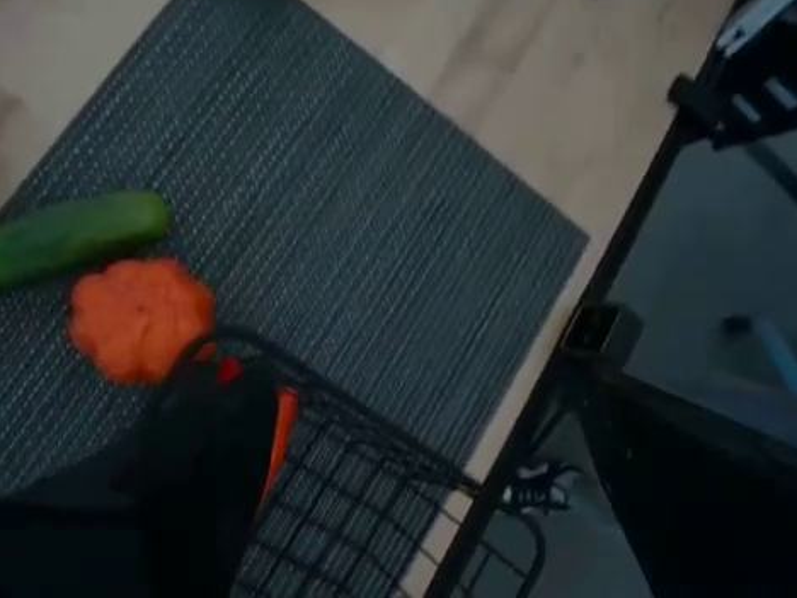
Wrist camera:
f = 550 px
Prompt: Which side should I shove the cucumber at pixel column 14, row 256 from, right or left, so it slides out of the frame across the closer side edge?
Response: Right.

Prompt: Would you need to add to the orange bumpy fruit at pixel column 140, row 319's x-coordinate to reach the centre's x?
Response: Yes.

Prompt: If the picture were mirrored vertically, on which side of the orange bumpy fruit at pixel column 140, row 319 would the cucumber at pixel column 14, row 256 show up, left or right?
Response: Left.

